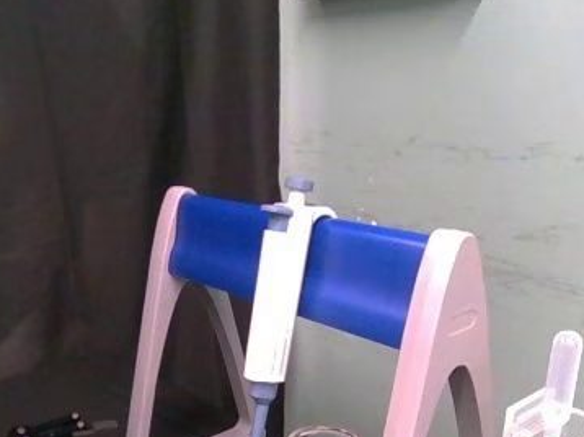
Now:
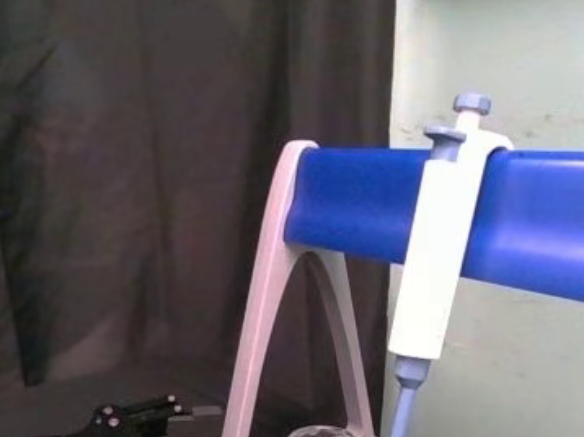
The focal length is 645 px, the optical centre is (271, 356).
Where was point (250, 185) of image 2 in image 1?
[152, 197]
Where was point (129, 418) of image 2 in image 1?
[39, 435]
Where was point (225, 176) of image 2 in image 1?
[129, 190]
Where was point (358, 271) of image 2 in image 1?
hidden
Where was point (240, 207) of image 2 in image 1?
[144, 218]
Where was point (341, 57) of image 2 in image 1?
[231, 79]
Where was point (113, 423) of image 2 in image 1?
out of view
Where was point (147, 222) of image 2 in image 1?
[56, 236]
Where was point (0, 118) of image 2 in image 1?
out of view
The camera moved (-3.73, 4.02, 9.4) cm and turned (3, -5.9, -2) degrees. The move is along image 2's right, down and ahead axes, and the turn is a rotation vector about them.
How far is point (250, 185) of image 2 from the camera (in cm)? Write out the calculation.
In image 1: (152, 197)
Lens distortion: small
Corrected for the turn = (152, 197) rotated by (-3, 5.9, 2) degrees = (225, 231)
Disparity in y = 231 − 185 = 46 px
Pixels from centre = 231 − 356 = -125 px
Depth = (focal length × move down − pixels from centre × move ahead) / disparity = (645 × 4.02 − (-125) × 9.4) / 46 = (2592.9 − (-1175)) / 46 = 3767.9 / 46 = 81.9 cm
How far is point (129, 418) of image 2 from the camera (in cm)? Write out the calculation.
In image 1: (39, 435)
Lens distortion: small
Corrected for the turn = (39, 435) rotated by (-3, 5.9, 2) degrees = (107, 460)
Disparity in y = 460 − 418 = 42 px
Pixels from centre = 460 − 356 = 104 px
Depth = (focal length × move down − pixels from centre × move ahead) / disparity = (645 × 4.02 − 104 × 9.4) / 42 = (2592.9 − 977.6) / 42 = 1615.3 / 42 = 38.5 cm
